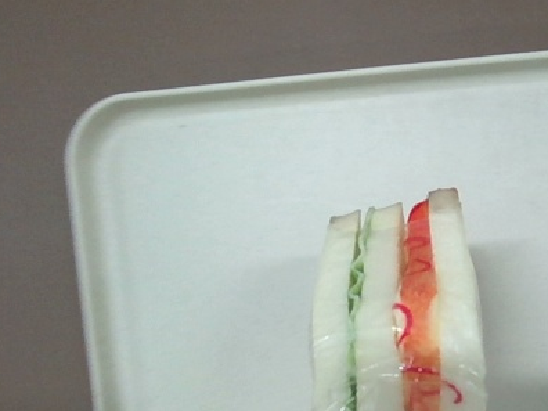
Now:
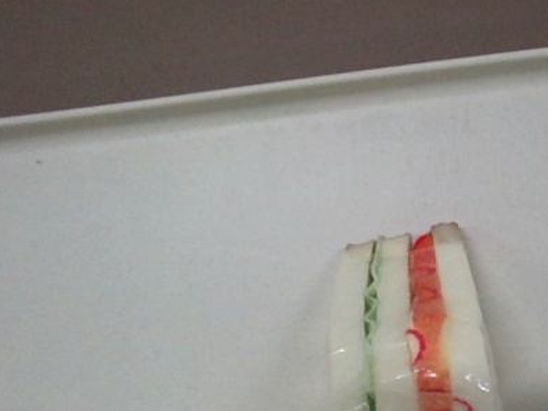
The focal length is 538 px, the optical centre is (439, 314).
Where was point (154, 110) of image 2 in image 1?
[275, 84]
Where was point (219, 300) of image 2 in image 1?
[322, 246]
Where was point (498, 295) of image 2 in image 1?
out of view
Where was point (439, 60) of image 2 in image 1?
[514, 50]
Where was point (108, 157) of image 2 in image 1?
[236, 122]
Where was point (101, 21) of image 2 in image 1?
[233, 8]
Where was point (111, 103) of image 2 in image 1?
[239, 77]
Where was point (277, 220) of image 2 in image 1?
[372, 181]
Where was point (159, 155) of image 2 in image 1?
[278, 123]
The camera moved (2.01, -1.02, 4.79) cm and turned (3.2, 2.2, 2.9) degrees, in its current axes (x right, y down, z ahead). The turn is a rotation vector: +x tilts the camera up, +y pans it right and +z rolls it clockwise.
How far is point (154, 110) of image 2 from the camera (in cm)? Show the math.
In image 1: (275, 84)
Lens distortion: small
Without the rotation = (275, 84) rotated by (-3.2, -2.2, -2.9) degrees = (245, 125)
Disparity in x = 245 - 154 = 91 px
Pixels from centre = 245 - 439 = -194 px
Depth = (focal length * move right - pixels from centre * move ahead) / disparity = (538 * 2.01 - (-194) * 4.79) / 91 = (1081.38 - (-929.26)) / 91 = 2010.64 / 91 = 22.1 cm
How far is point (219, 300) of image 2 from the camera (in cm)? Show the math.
In image 1: (322, 246)
Lens distortion: small
Without the rotation = (322, 246) rotated by (-3.2, -2.2, -2.9) degrees = (298, 282)
Disparity in x = 298 - 219 = 79 px
Pixels from centre = 298 - 439 = -141 px
Depth = (focal length * move right - pixels from centre * move ahead) / disparity = (538 * 2.01 - (-141) * 4.79) / 79 = (1081.38 - (-675.39)) / 79 = 1756.77 / 79 = 22.2 cm
